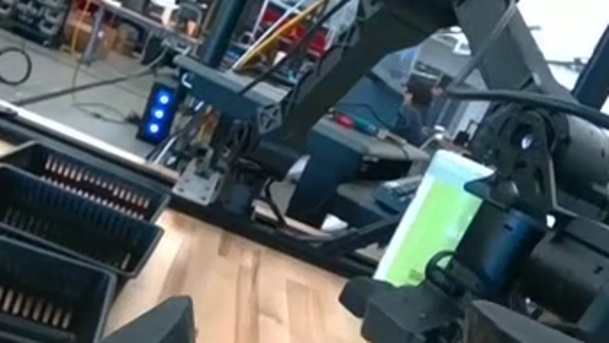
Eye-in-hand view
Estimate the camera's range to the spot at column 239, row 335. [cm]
53.2 centimeters.
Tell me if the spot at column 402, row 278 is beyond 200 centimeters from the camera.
No.
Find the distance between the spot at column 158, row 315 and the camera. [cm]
9.3 centimeters.
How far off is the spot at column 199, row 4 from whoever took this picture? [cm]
425.8 centimeters.
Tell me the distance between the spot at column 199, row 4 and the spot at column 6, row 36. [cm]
163.0 centimeters.
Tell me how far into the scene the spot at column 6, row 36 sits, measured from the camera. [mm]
4536 millimeters.
